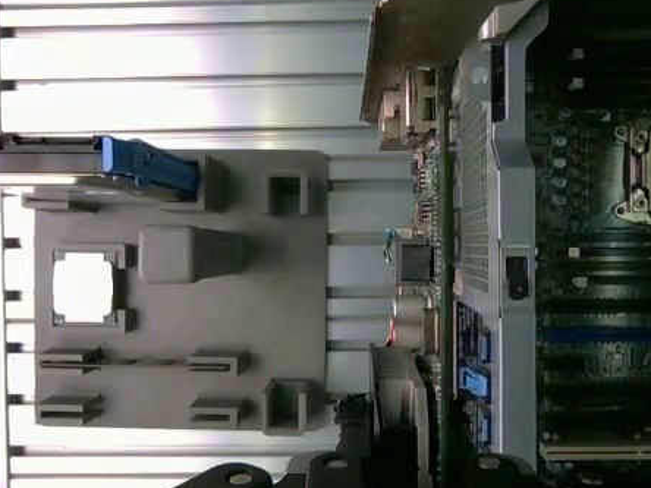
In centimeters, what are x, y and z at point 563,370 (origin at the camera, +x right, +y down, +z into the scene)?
(16.9, 9.0, 39.6)

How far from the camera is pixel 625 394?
1.285 ft

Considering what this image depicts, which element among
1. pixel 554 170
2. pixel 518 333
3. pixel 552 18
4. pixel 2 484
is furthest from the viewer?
pixel 2 484

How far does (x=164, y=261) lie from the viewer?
0.960ft

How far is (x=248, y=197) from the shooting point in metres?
0.431

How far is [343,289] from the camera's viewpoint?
43.0 centimetres

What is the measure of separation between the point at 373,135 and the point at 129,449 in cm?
30.1

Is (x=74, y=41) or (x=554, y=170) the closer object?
(x=554, y=170)

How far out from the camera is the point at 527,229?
10.00 inches

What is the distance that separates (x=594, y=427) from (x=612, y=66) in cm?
25.5

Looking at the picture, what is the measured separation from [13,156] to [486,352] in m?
0.249

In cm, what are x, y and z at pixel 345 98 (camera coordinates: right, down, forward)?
(1.5, -10.7, 42.8)

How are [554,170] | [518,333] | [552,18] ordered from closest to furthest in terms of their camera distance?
[518,333]
[552,18]
[554,170]

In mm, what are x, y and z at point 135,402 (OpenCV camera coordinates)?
(-140, 118, 437)

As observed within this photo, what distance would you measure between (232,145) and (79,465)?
0.271 m

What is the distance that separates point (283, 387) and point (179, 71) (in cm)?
24.7

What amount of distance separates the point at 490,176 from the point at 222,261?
0.574ft

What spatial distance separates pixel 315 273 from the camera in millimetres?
427

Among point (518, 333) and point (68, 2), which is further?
point (68, 2)

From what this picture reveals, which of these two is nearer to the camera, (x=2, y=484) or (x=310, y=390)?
(x=310, y=390)

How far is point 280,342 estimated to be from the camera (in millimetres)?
429

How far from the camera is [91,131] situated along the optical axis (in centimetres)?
44.9

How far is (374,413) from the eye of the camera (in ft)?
0.439
